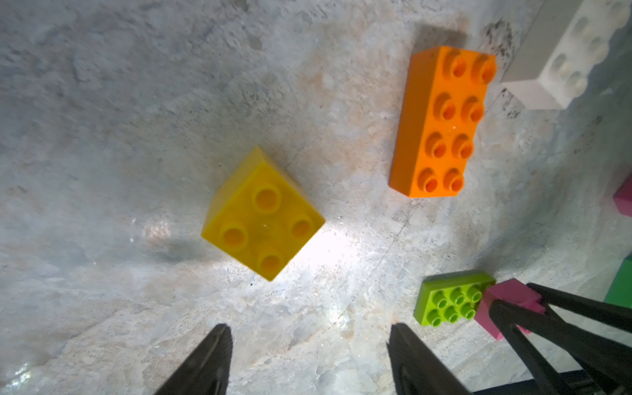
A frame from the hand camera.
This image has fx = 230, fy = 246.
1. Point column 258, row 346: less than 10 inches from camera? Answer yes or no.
yes
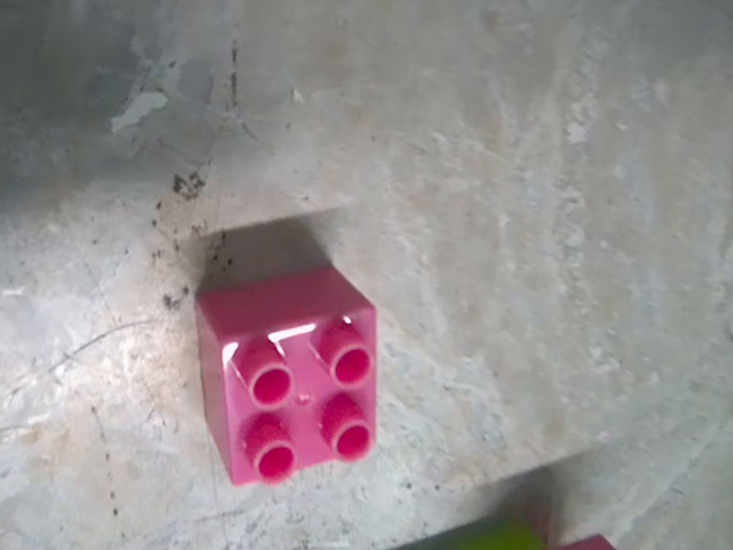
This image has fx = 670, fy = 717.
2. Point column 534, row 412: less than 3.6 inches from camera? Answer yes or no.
no
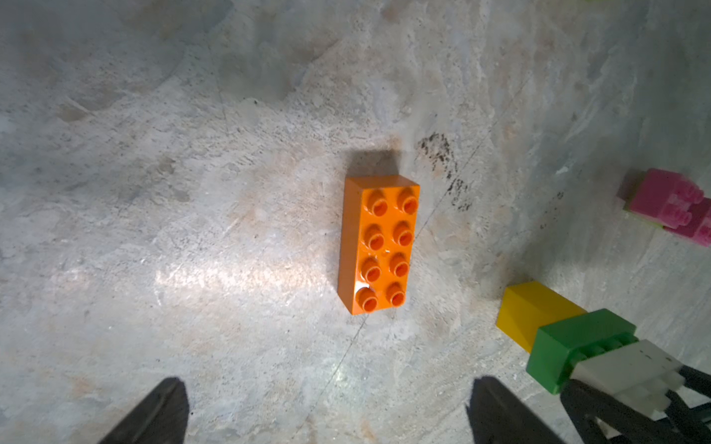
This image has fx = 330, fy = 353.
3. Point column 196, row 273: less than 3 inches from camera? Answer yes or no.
no
